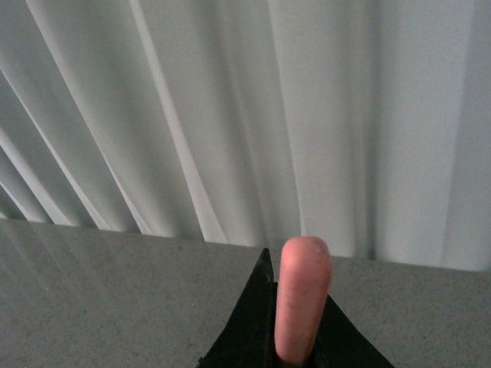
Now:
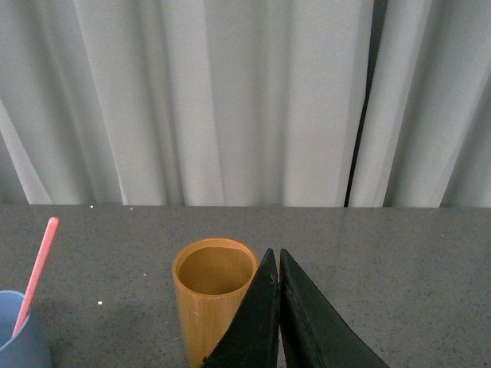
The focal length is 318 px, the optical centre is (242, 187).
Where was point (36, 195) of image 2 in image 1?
[213, 235]
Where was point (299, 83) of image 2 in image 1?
out of view
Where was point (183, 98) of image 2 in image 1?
[404, 130]
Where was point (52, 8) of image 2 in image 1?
[236, 36]
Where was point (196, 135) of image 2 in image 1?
[417, 178]
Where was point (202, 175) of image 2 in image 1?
[417, 226]
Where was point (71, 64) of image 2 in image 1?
[252, 96]
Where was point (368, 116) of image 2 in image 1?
out of view
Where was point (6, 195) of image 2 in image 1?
[185, 228]
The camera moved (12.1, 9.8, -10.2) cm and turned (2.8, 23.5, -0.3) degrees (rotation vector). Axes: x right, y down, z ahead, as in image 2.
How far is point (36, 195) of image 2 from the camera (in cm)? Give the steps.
In image 1: (213, 235)
Lens distortion: small
With the camera's turn undone = (213, 235) rotated by (-2.8, -23.5, 0.3) degrees = (66, 258)
Disparity in y = 258 - 195 = 63 px
Pixels from centre = 258 - 187 = 71 px
Depth = (focal length * move down - pixels from centre * move ahead) / disparity = (318 * 9.8 - 71 * (-10.2)) / 63 = (3116.4 - (-724.2)) / 63 = 3840.6 / 63 = 61.0 cm
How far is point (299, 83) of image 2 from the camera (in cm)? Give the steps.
In image 1: out of view, so can't triangulate
Estimated depth ~ 49.2 cm
